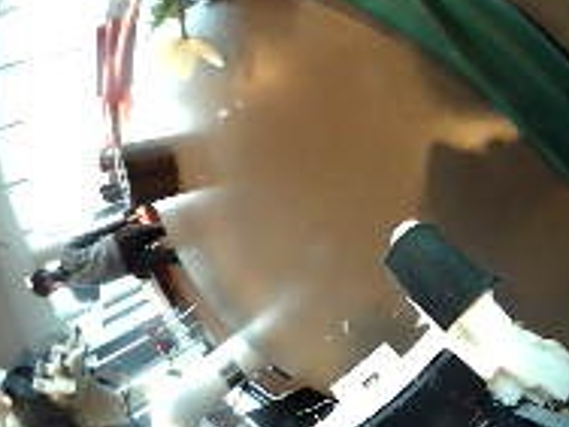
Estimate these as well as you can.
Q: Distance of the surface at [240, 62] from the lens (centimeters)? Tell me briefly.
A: Approximately 18.9 cm.
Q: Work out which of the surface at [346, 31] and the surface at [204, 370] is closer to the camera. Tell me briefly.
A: That's the surface at [346, 31].
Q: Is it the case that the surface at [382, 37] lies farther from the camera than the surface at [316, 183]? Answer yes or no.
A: no
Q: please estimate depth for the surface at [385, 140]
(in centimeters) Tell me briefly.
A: Its depth is about 12.5 cm.
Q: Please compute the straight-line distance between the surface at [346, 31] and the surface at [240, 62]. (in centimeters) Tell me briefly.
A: They're about 11.4 cm apart.
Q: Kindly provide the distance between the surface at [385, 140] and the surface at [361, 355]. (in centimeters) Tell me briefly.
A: I get 21.6 cm.
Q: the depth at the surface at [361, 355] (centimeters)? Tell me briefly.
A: Roughly 21.3 cm.
